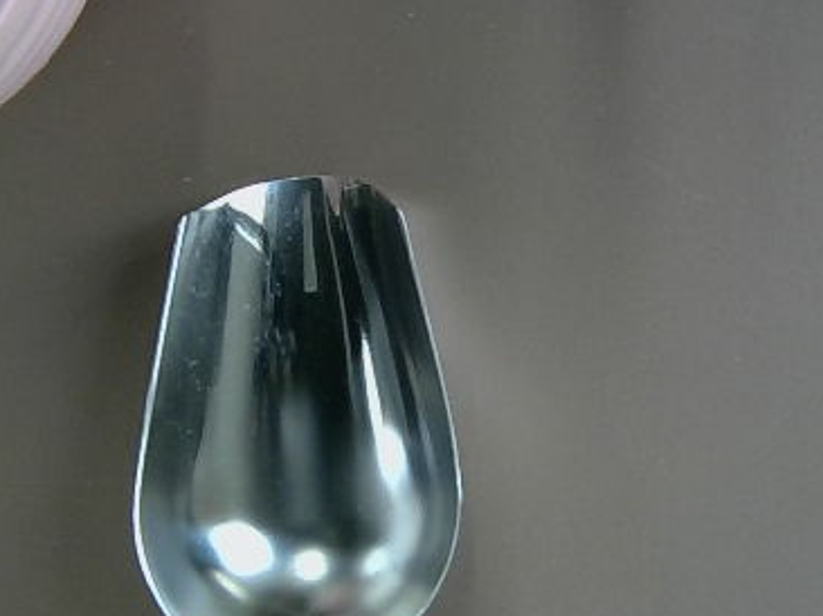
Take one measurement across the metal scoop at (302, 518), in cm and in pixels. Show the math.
Real size ≈ 9.6 cm
Opposite edges: (136, 518), (457, 518)
Apparent size = 457 − 136 = 321 px
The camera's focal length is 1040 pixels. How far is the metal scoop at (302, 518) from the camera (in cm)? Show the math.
Depth = focal length × real size / apparent size = 1040 × 9.6 / 321 = 31.1 cm
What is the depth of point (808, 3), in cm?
31.2
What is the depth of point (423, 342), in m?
0.306
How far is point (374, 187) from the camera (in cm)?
31.6
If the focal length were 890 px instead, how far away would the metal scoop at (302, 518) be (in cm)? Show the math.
Depth = focal length × real size / apparent size = 890 × 9.6 / 321 = 26.6 cm
